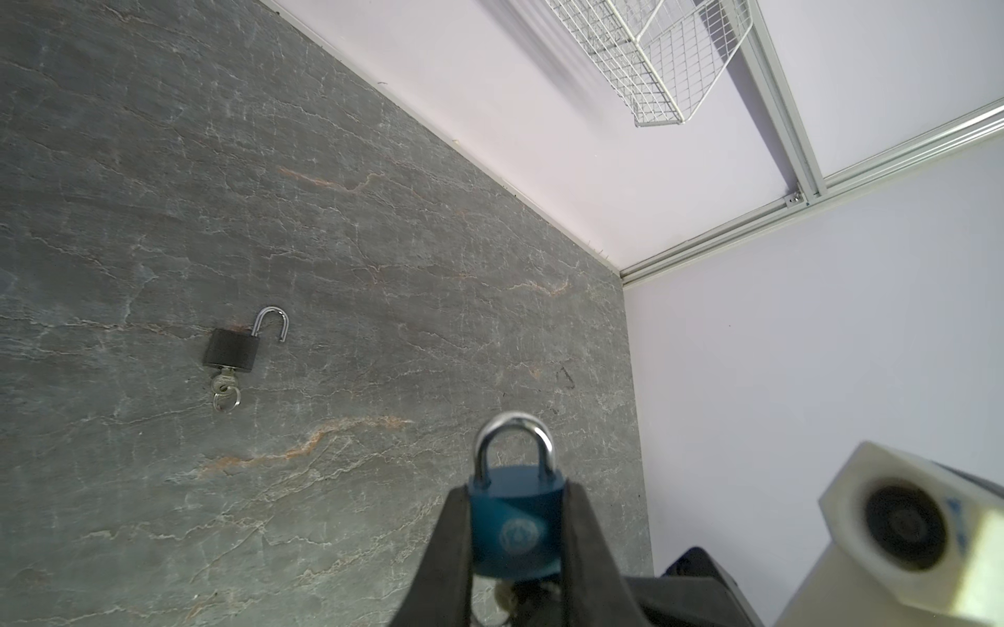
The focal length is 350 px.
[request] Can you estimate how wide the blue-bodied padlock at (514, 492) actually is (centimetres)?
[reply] Roughly 2.3 cm.
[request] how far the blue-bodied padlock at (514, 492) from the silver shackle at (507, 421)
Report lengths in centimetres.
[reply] Roughly 1.7 cm.
